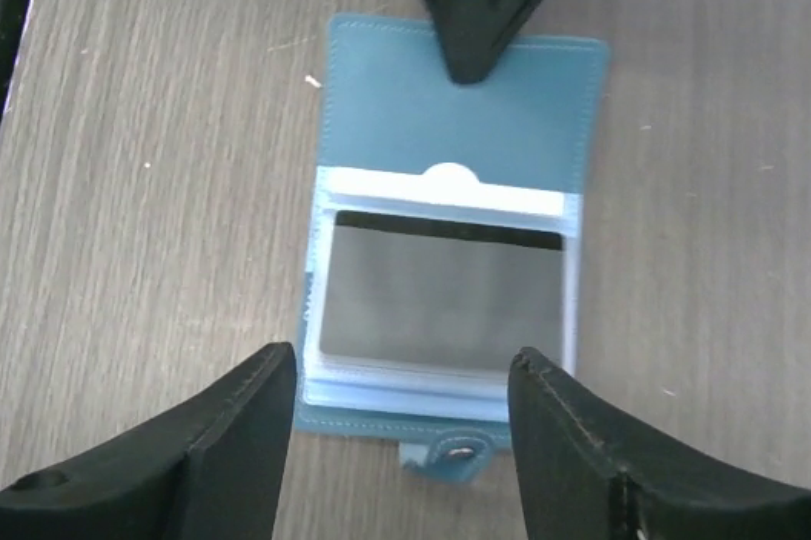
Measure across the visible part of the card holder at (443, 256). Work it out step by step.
True span: about 10.2 cm
Edge pixels: (308, 237), (580, 266)
Apparent span = sqrt((580 - 308)^2 + (266 - 237)^2) = 274 px
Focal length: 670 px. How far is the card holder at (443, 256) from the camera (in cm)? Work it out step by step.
Distance from the camera = focal length * true span / apparent span = 670 * 10.2 / 274 = 24.9 cm
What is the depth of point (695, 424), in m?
0.254
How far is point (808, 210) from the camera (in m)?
0.270
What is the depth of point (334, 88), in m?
0.261
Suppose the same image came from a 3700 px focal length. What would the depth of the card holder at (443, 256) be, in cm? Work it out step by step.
Distance from the camera = focal length * true span / apparent span = 3700 * 10.2 / 274 = 137.7 cm
